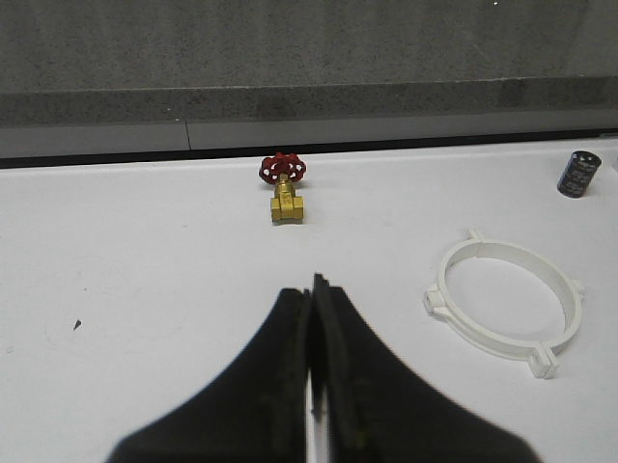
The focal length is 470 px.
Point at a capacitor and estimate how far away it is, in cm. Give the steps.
Position in the image: (584, 163)
Edge pixels: (567, 196), (589, 152)
Apparent size = √((589 - 567)² + (196 - 152)²) = 49 px
Actual size ≈ 5.4 cm
Depth = focal length × actual size / apparent size = 470 × 5.4 / 49 = 51.8 cm
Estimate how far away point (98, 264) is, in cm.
45.0
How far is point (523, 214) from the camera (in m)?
0.52
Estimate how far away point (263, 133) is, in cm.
57.6
